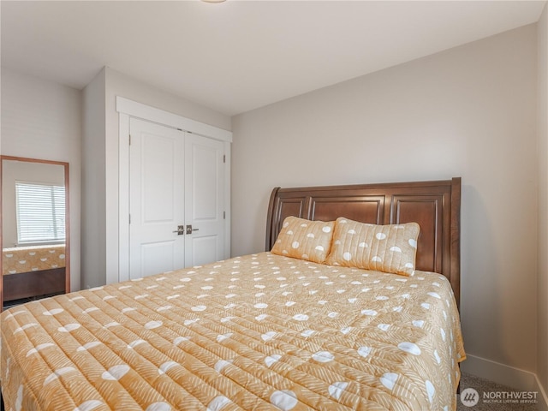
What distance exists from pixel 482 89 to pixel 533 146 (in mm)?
551

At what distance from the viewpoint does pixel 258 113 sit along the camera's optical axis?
3471 mm

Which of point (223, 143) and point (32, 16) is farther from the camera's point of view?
point (223, 143)

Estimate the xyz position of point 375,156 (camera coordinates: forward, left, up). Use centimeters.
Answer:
(252, -96, 46)

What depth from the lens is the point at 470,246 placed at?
2.04m

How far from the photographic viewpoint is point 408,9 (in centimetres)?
173

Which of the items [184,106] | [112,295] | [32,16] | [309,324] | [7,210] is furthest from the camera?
[184,106]

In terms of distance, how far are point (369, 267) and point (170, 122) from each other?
2.52 meters

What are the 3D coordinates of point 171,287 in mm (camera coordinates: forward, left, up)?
(1590, 610, -488)

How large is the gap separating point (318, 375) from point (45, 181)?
3137mm

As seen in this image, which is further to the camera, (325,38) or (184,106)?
(184,106)

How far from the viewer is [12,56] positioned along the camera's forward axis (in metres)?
2.27

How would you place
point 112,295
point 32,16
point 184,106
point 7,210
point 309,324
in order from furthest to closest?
1. point 184,106
2. point 7,210
3. point 32,16
4. point 112,295
5. point 309,324

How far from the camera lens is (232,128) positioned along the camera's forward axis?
12.4 feet

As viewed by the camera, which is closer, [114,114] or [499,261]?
[499,261]

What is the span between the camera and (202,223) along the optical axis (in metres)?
3.39

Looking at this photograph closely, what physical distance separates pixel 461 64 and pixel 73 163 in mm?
3752

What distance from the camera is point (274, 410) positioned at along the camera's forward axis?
0.62m

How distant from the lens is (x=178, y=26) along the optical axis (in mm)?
1892

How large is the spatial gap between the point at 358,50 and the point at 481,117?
1077 mm

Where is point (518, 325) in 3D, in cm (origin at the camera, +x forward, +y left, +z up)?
(187, -171, -84)

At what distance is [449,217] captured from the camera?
6.54 feet

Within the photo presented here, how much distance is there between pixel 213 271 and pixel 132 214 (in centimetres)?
125
